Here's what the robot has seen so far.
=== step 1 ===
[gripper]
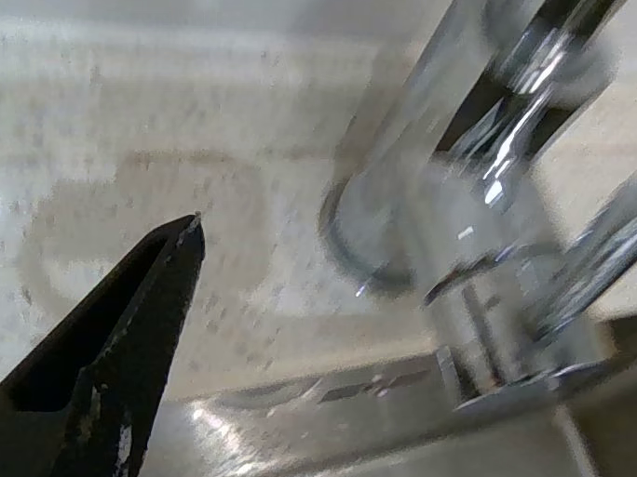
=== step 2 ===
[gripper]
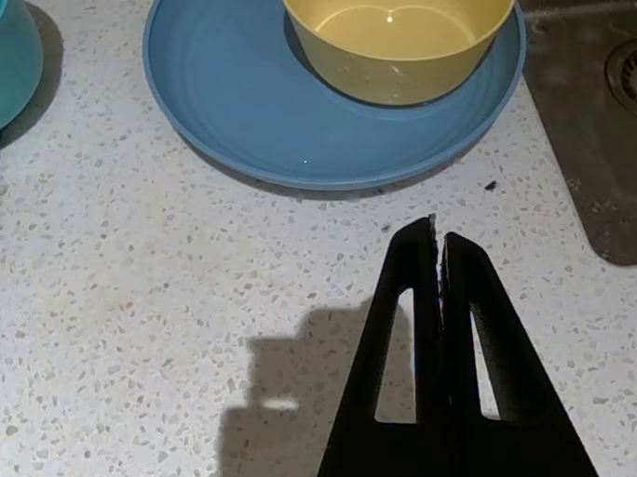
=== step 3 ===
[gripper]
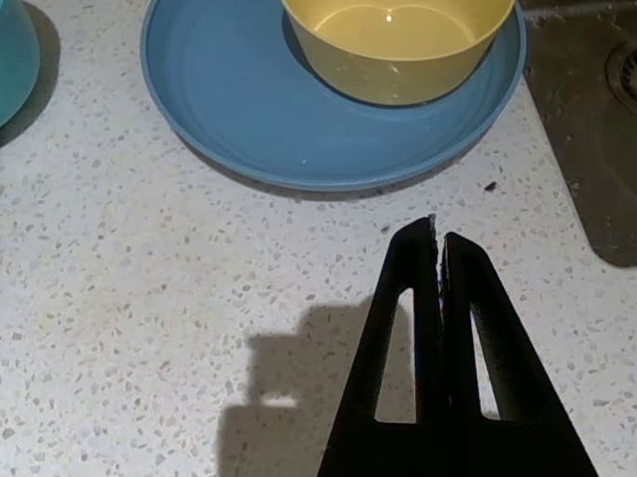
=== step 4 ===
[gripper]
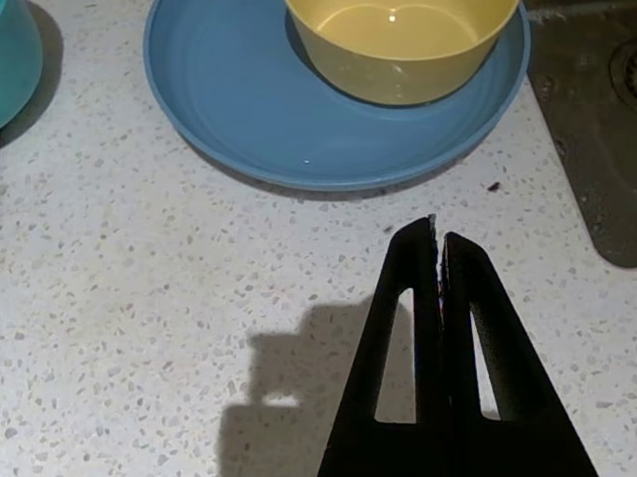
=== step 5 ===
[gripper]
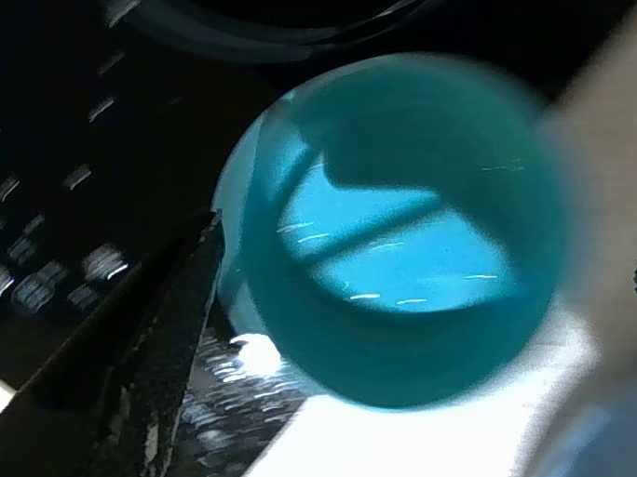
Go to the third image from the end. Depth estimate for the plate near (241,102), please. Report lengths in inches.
12.8
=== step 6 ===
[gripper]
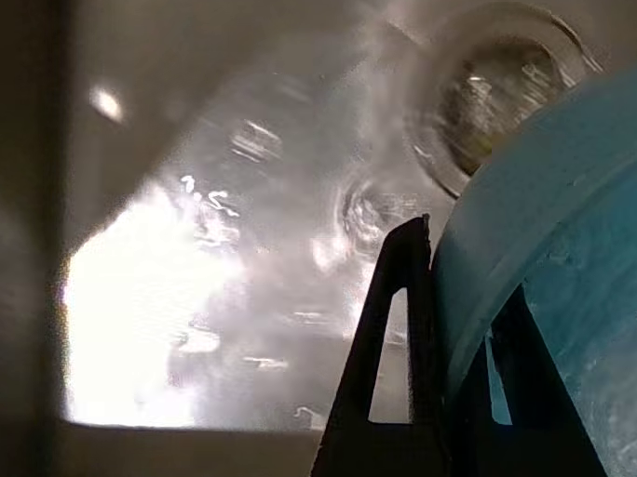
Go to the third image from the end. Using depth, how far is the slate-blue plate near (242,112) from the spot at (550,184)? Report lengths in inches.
6.4
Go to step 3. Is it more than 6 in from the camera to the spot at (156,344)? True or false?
true
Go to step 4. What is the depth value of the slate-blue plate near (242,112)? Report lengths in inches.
12.7
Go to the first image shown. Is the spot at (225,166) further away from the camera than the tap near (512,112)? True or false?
true
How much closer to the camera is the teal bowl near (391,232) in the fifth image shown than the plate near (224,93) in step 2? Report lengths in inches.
4.4
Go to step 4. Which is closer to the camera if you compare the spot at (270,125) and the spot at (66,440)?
spot at (66,440)
